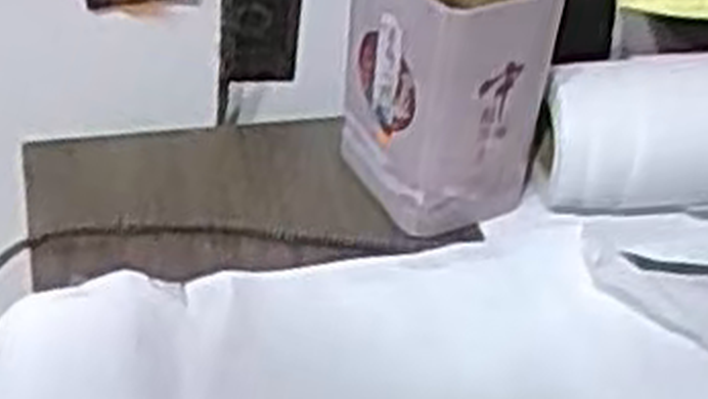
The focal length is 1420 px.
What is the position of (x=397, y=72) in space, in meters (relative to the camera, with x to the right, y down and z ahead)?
(0.017, -0.050, 0.559)

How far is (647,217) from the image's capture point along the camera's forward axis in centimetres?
60.8

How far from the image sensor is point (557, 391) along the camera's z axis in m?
0.552

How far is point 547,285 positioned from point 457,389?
0.179ft

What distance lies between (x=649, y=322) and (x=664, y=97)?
0.100 m

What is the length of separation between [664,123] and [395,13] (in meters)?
0.130

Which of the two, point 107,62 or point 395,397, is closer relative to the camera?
point 395,397

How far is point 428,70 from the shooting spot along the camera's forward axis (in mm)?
549

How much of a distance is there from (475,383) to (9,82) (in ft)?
0.784

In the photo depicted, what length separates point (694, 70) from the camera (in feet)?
1.960

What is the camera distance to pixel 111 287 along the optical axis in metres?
0.557

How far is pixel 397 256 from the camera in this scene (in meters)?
0.578

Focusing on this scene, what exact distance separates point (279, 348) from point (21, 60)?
170mm

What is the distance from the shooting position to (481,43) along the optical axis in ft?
1.741

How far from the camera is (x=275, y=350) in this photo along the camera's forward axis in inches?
22.08

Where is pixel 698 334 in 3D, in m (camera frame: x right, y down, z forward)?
(0.135, 0.053, 0.554)

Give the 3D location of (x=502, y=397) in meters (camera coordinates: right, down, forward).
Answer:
(0.059, 0.078, 0.558)

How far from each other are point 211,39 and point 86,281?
12.6 cm

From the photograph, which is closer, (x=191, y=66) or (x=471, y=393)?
(x=471, y=393)

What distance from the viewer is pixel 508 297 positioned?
55.6 cm
